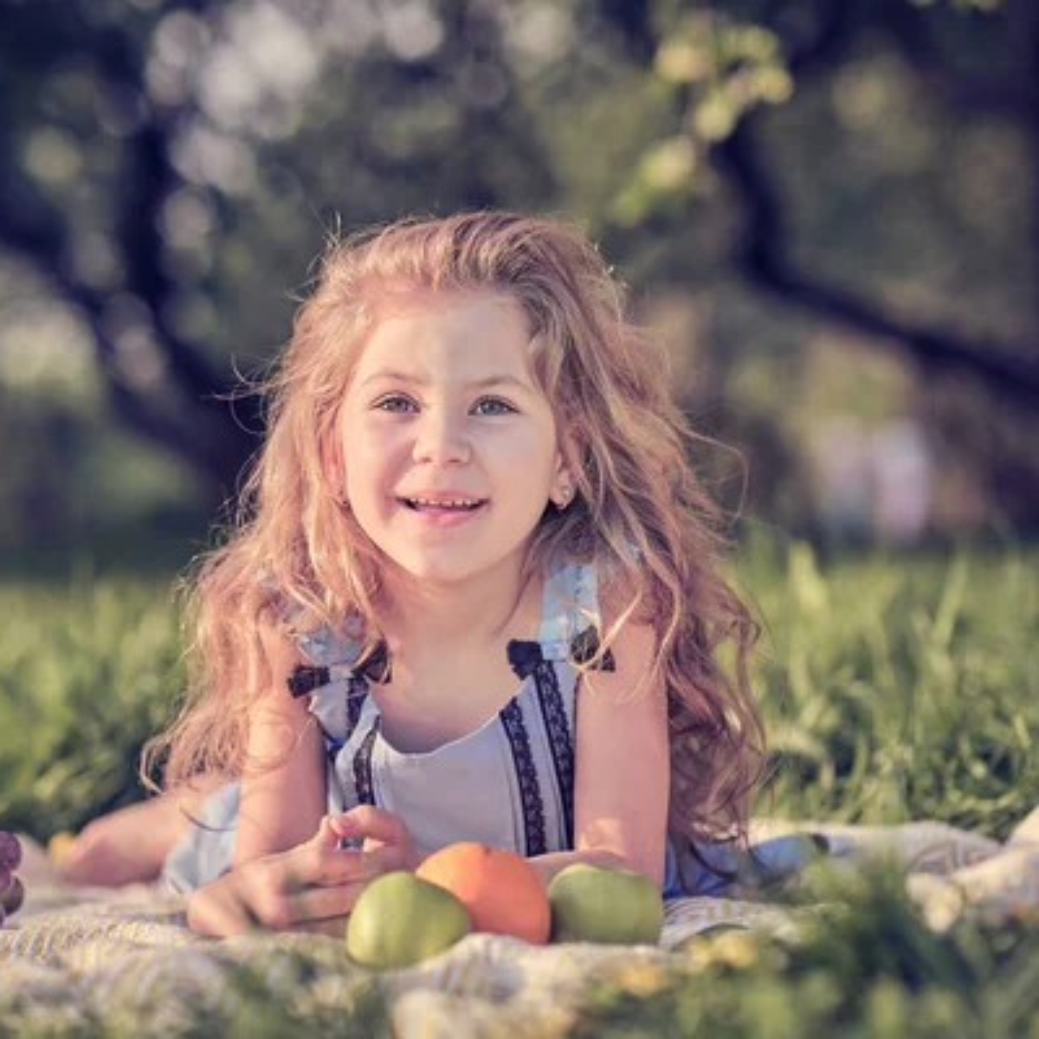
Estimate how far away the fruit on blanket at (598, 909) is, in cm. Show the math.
Opposite edges: (549, 902), (664, 902)
Real size ≈ 15.9 cm
Size in the image = 664 − 549 = 115 px
Focal length ≈ 1800 px
Depth = focal length × real size ÷ size in the image = 1800 × 15.9 ÷ 115 = 248.9 cm
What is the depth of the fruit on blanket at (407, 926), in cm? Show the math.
Opposite edges: (345, 923), (470, 923)
Real size ≈ 16.0 cm
Size in the image = 470 − 345 = 125 px
Depth = focal length × real size ÷ size in the image = 1800 × 16.0 ÷ 125 = 230.4 cm
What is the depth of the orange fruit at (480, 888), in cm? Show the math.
Opposite edges: (448, 845), (547, 941)
Real size ≈ 18.7 cm
Size in the image = √((547 − 448)² + (941 − 845)²) = 138 px
Depth = focal length × real size ÷ size in the image = 1800 × 18.7 ÷ 138 = 243.9 cm
